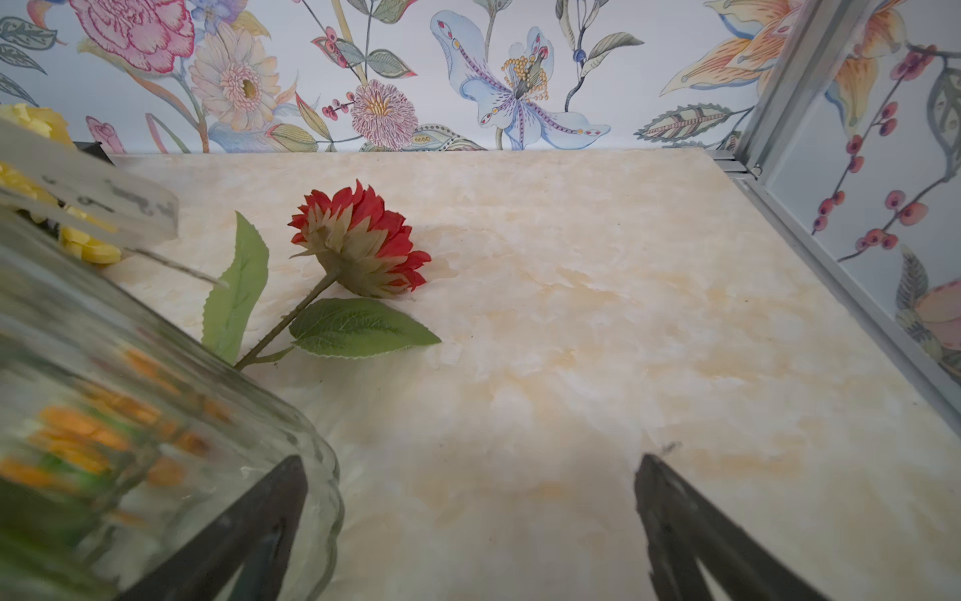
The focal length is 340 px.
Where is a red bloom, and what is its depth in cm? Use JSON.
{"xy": [358, 236], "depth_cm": 21.2}
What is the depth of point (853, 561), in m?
0.14
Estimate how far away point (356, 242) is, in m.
0.21
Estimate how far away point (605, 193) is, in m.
0.34
